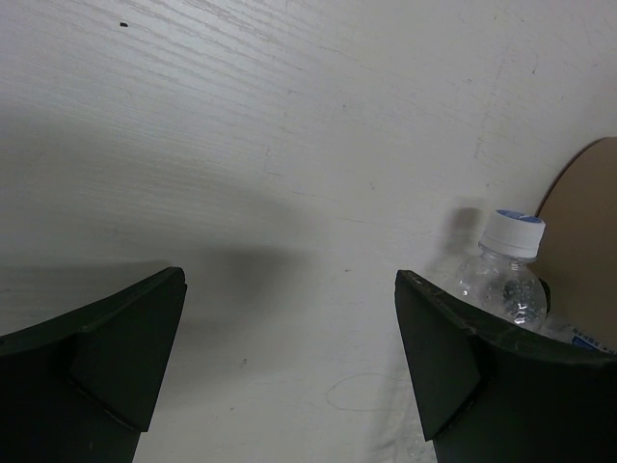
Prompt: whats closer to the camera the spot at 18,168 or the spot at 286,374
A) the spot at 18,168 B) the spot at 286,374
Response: A)

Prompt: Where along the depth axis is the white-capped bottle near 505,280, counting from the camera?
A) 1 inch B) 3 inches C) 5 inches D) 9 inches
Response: D)

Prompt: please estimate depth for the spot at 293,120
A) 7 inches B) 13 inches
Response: A)

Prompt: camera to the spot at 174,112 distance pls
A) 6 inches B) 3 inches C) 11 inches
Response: A)

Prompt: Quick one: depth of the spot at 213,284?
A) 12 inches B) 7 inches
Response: B)

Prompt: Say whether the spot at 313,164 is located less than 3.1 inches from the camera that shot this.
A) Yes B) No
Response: B)

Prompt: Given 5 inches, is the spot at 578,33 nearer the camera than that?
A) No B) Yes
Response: A)

